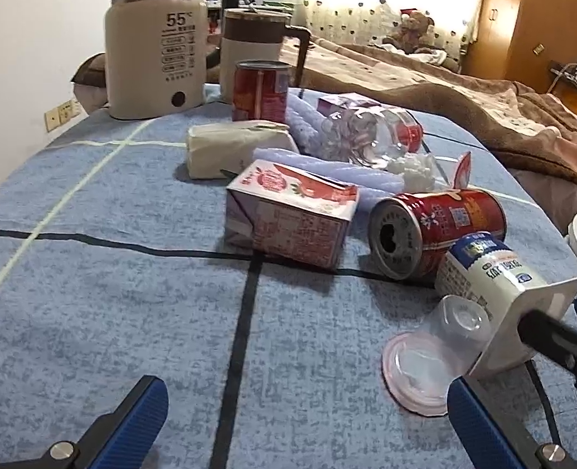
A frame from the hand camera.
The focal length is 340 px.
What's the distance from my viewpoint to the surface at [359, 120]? 25.4 centimeters
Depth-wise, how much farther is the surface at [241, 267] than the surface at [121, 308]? 3.2 centimeters
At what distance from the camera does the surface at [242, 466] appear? 10.4 centimeters
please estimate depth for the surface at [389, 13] 226.3 centimeters
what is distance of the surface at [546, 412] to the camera 12.3 centimeters
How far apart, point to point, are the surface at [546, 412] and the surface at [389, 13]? 293.5 centimeters
